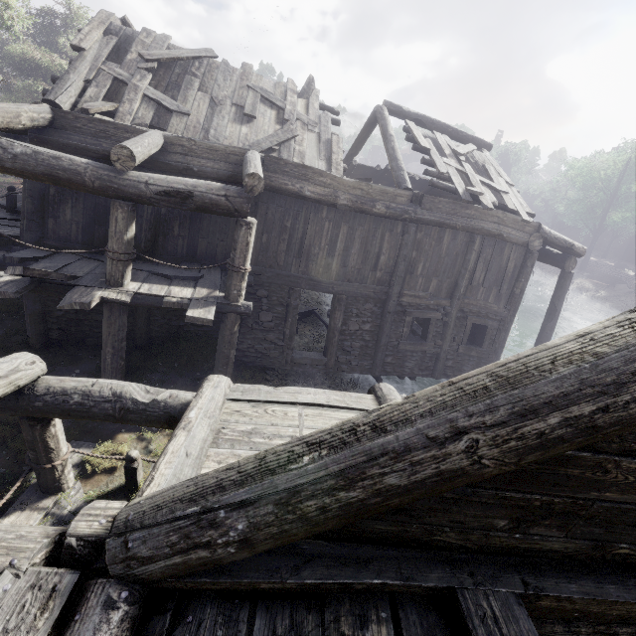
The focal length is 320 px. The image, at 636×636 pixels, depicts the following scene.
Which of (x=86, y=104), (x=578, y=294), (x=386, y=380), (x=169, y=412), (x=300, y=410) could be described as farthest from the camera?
(x=578, y=294)

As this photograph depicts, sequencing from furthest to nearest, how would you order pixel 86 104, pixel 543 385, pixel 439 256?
1. pixel 439 256
2. pixel 86 104
3. pixel 543 385

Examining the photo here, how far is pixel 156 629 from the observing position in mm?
1644

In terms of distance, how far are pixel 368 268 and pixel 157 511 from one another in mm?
8822

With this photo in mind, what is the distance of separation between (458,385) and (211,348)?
8.22 m

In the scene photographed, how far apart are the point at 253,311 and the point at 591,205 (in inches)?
1506

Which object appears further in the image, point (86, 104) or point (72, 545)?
point (86, 104)

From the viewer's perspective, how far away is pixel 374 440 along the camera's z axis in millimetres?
1472

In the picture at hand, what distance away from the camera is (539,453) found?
135 centimetres

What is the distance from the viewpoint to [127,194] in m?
5.79

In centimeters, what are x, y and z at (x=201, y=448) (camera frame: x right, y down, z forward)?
(-102, 115, 279)

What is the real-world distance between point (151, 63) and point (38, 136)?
4.19 m

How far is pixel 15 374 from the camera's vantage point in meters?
3.57

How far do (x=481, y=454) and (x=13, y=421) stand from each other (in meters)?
7.97

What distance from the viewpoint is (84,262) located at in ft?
23.8

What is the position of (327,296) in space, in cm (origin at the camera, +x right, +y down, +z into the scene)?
(57, -129, 1919)

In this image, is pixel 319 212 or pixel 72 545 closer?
pixel 72 545

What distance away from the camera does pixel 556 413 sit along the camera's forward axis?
4.25 feet

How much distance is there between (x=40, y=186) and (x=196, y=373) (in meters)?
5.58

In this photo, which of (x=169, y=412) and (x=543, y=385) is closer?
(x=543, y=385)

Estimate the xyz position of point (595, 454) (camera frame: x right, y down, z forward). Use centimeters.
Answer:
(151, 74, 172)

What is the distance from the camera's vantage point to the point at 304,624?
1786mm

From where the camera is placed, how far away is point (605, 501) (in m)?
1.88
